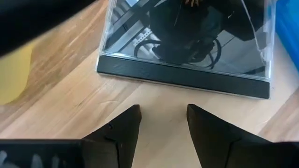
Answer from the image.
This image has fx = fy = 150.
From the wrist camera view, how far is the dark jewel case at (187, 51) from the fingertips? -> The gap is 4.9 centimeters.
